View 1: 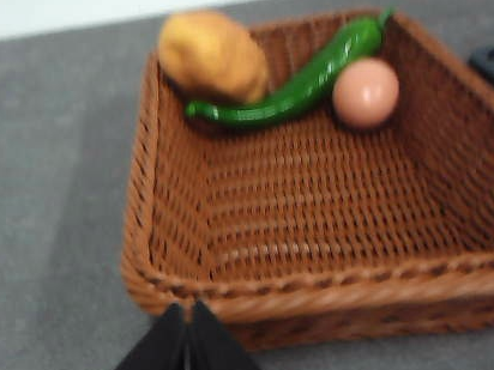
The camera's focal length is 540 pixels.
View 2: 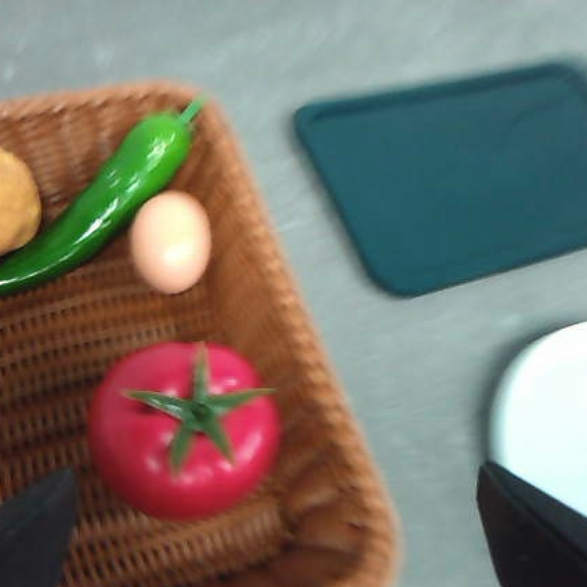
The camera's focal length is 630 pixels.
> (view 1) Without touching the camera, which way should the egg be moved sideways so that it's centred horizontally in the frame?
left
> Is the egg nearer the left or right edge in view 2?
left
